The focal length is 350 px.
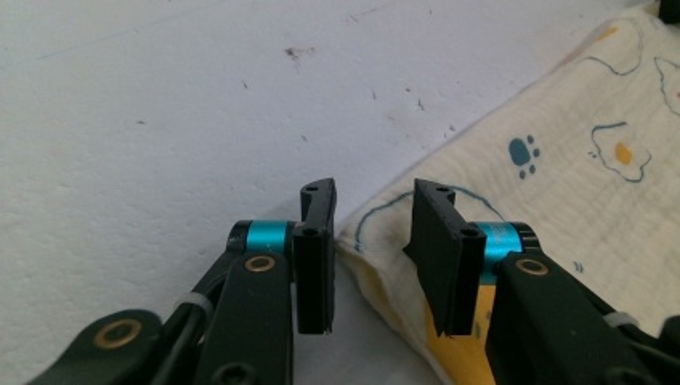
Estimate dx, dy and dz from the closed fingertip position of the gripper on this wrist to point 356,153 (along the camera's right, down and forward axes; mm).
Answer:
(-3, -22, 17)

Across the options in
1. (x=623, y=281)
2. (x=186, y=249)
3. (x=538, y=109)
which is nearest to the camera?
(x=186, y=249)

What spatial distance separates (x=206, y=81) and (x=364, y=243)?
0.088 meters

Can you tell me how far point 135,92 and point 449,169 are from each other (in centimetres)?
11.2

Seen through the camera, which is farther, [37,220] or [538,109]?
[538,109]

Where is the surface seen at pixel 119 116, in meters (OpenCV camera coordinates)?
(-0.074, -0.026, 0.116)

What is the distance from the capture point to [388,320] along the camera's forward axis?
9.9cm

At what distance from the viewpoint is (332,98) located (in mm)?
140

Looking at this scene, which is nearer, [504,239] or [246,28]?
[504,239]

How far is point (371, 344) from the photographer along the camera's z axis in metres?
0.101

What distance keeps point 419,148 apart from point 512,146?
0.112 ft

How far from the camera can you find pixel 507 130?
135 mm

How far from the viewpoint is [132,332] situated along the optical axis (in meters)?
0.055

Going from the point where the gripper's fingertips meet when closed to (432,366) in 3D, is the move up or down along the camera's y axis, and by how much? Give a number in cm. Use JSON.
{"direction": "down", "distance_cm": 3.6}

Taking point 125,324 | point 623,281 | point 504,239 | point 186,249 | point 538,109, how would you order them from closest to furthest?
point 125,324, point 504,239, point 186,249, point 623,281, point 538,109

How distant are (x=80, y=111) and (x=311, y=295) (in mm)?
102

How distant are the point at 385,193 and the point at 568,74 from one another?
127mm

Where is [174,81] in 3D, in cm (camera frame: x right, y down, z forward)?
(-6.1, -4.1, 12.8)

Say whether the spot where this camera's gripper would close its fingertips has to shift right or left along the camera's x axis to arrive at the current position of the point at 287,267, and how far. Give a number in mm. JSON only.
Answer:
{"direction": "left", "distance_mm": 20}

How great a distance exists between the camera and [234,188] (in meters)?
0.114

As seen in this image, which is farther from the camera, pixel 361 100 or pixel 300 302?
pixel 361 100

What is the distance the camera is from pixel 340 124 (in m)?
0.135

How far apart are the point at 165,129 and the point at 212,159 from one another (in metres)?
0.020

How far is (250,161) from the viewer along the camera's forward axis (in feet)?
0.392

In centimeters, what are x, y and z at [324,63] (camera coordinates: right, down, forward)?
(-0.7, -5.5, 14.9)

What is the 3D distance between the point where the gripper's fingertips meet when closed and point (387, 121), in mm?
47

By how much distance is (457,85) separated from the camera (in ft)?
0.528
